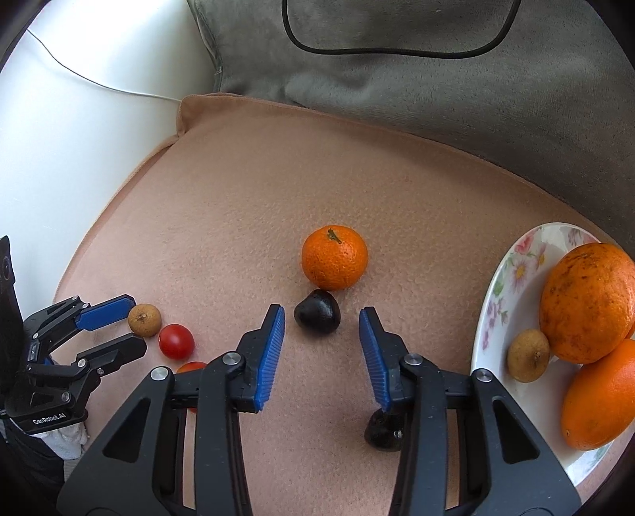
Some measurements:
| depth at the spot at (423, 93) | 5 in. |
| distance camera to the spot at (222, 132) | 10 in. |
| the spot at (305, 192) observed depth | 7 in. |
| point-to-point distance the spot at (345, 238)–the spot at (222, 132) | 9 in. |
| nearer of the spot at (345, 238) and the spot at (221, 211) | The spot at (345, 238). |
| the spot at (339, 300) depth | 5 in. |
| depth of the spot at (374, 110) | 7 in. |
